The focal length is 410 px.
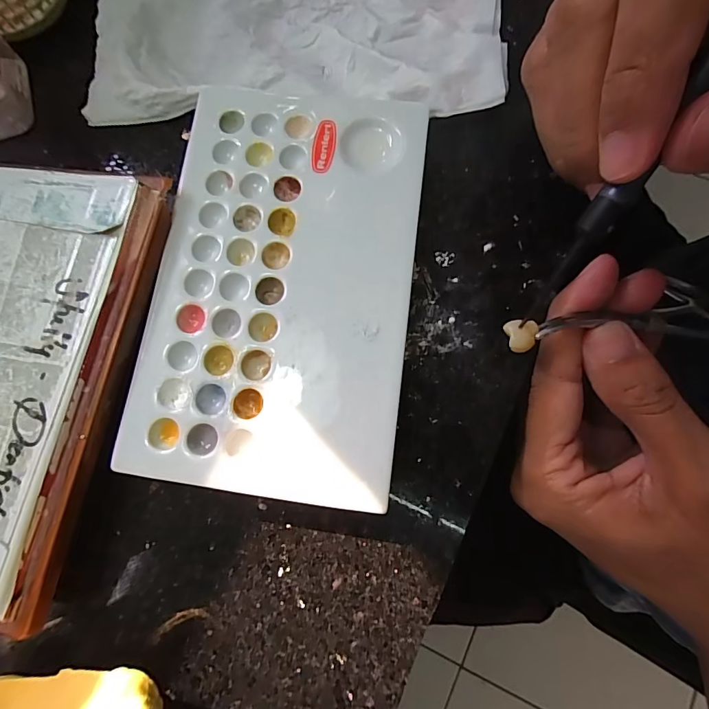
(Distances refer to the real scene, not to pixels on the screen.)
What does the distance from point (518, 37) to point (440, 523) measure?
20.3 cm

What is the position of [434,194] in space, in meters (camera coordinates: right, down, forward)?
(0.032, -0.064, 0.165)

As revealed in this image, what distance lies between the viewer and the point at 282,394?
14.0cm

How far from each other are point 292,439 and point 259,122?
0.13 metres

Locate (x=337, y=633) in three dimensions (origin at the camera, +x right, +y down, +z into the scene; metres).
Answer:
(-0.005, 0.091, 0.134)

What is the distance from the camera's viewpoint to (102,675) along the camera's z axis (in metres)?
0.12

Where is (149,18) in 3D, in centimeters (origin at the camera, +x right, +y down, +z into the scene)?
(-9.0, -14.8, 18.0)

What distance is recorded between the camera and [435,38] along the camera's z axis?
0.584ft

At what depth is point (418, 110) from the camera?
16.0 cm

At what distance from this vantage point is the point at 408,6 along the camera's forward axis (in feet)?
0.59

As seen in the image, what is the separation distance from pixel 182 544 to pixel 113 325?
0.08m

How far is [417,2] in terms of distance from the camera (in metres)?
0.18

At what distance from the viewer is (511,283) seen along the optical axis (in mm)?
156

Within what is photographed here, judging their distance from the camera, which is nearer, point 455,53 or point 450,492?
point 450,492

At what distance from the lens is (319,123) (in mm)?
162

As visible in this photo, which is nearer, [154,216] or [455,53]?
[154,216]

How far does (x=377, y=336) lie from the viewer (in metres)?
0.14

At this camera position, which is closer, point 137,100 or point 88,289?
point 88,289

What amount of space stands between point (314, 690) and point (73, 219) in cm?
17.8

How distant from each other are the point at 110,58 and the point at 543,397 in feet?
0.73

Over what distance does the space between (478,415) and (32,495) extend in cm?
14.6
